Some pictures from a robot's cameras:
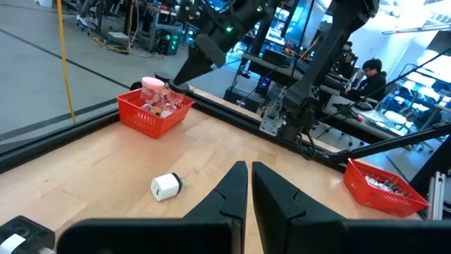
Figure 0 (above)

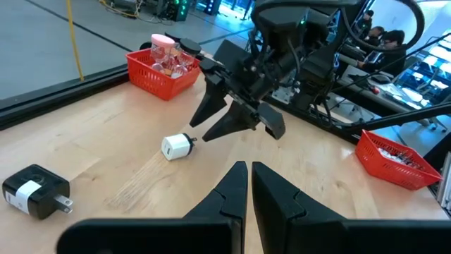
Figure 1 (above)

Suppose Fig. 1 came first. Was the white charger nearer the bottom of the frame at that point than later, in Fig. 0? No
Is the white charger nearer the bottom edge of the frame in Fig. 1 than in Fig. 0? No
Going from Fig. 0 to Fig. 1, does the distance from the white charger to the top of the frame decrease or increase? Decrease
